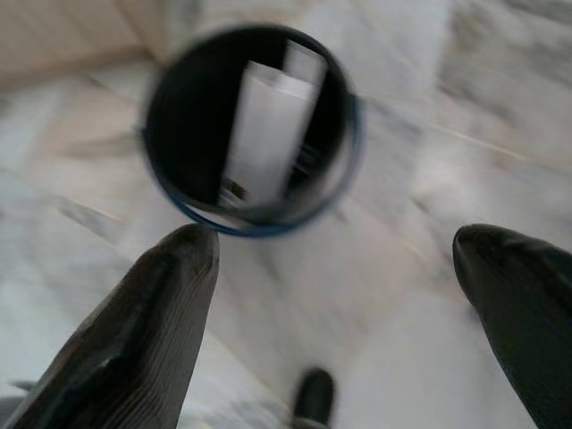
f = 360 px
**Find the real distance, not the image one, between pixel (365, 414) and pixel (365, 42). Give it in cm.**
76.2 cm.

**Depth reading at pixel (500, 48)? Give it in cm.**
80.9 cm.

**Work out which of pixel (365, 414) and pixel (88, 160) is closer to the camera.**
Pixel (365, 414).

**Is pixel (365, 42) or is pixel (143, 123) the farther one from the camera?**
Pixel (365, 42).

